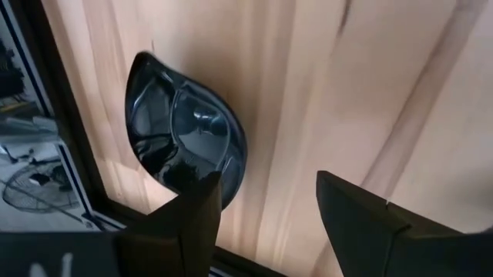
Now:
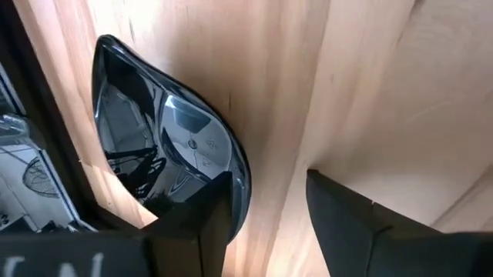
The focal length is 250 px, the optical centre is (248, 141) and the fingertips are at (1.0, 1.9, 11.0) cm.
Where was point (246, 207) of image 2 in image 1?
[241, 175]
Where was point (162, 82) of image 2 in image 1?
[180, 84]
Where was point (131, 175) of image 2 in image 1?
[158, 151]
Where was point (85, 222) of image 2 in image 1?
[98, 213]
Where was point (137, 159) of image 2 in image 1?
[166, 140]
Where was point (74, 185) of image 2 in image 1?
[88, 178]
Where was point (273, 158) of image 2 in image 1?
[259, 138]
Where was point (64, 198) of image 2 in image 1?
[79, 191]
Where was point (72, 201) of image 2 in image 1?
[86, 193]
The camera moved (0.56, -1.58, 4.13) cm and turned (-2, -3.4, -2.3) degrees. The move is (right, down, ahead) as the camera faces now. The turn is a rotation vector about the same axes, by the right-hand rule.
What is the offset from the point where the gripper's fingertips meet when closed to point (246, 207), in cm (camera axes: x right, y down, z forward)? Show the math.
Match in image 1: (241, 175)
Lens distortion: small
With the camera's turn undone = (241, 175) rotated by (2, 3.4, 2.3) degrees = (255, 166)
Disparity in y = 166 - 207 = -41 px
Pixels from centre = 166 - 141 = 25 px
Depth = (focal length * move down - pixels from centre * move ahead) / disparity = (250 * (-1.58) - 25 * 4.13) / (-41) = (-395 - 103.25) / (-41) = -498.25 / (-41) = 12.2 cm
Right of the camera = (x - centre x) * depth / focal length = (246 - 248) * 12.2 / 250 = -0.1 cm
Down from the camera = (y - centre y) * depth / focal length = (207 - 141) * 12.2 / 250 = 3.2 cm
From the fingertips = (right, down, depth) - fingertips = (-0.1, 3.2, 12.2) - (1.0, 1.9, 11.0) = (-1.1, 1.3, 1.2) cm
Between the fingers? maybe
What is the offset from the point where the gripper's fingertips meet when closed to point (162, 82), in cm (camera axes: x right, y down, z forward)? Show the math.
Match in image 1: (180, 84)
Lens distortion: small
With the camera's turn undone = (180, 84) rotated by (2, 3.4, 2.3) degrees = (198, 73)
Disparity in x = 198 - 162 = 36 px
Pixels from centre = 198 - 248 = -50 px
Depth = (focal length * move right - pixels from centre * move ahead) / disparity = (250 * 0.56 - (-50) * 4.13) / 36 = (140 - (-206.5)) / 36 = 346.5 / 36 = 9.6 cm
Right of the camera = (x - centre x) * depth / focal length = (162 - 248) * 9.6 / 250 = -3.3 cm
Down from the camera = (y - centre y) * depth / focal length = (82 - 141) * 9.6 / 250 = -2.3 cm
From the fingertips = (right, down, depth) - fingertips = (-3.3, -2.3, 9.6) - (1.0, 1.9, 11.0) = (-4.3, -4.2, -1.4) cm
Between the fingers? no
